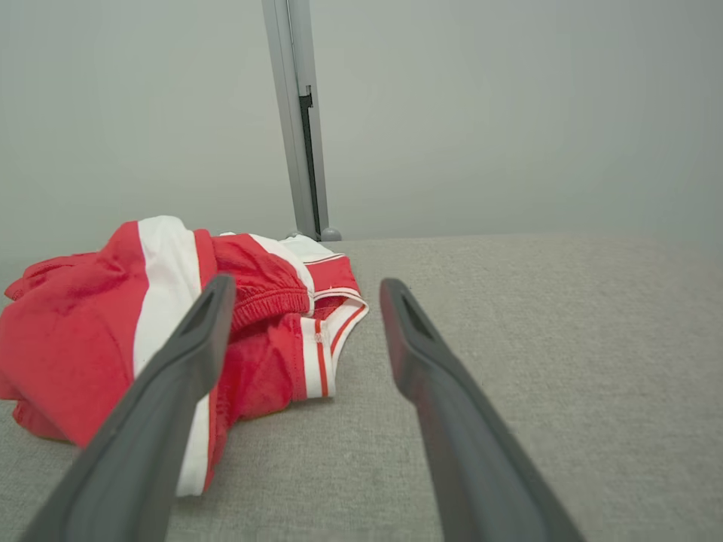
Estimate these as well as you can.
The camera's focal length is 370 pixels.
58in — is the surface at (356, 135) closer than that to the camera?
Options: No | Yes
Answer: Yes
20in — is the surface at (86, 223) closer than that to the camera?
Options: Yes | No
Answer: No
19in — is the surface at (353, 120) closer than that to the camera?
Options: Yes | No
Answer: No
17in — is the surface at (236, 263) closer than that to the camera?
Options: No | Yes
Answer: Yes
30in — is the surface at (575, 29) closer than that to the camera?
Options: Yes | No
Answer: Yes
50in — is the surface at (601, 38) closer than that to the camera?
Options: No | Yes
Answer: Yes
